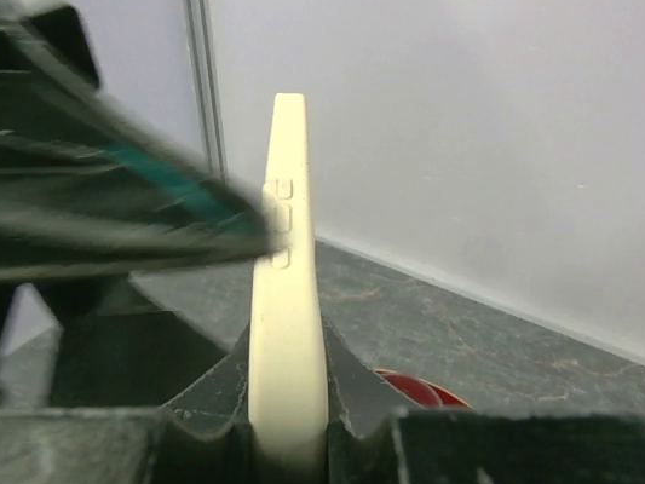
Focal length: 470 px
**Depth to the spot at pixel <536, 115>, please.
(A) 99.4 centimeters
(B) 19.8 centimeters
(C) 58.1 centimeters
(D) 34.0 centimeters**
(C) 58.1 centimeters

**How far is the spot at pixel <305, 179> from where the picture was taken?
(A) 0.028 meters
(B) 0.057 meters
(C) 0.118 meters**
(C) 0.118 meters

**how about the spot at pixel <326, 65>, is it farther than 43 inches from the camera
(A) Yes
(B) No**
(B) No

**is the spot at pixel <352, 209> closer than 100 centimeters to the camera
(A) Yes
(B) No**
(A) Yes

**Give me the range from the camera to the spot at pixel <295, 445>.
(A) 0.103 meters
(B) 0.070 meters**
(B) 0.070 meters

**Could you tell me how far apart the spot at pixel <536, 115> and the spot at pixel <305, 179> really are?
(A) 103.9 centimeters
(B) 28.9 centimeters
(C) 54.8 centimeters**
(C) 54.8 centimeters

